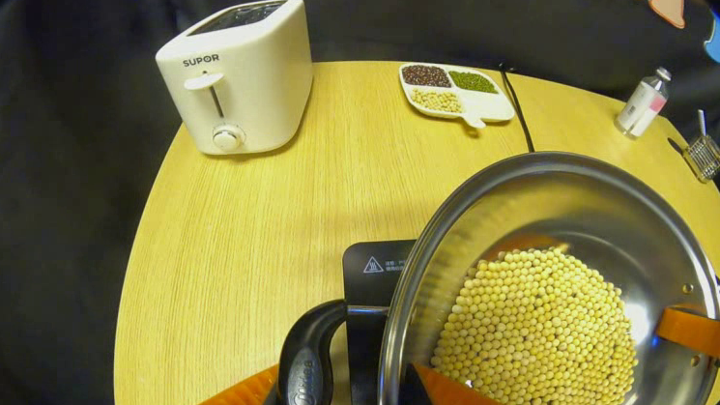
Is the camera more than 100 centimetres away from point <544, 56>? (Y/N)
N
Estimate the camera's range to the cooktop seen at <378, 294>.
Along the camera's viewing axis, the cooktop seen at <378, 294> is 18.7 centimetres out.
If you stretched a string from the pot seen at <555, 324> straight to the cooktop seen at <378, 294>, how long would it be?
The pot seen at <555, 324> and the cooktop seen at <378, 294> sit about 12.7 centimetres from each other.
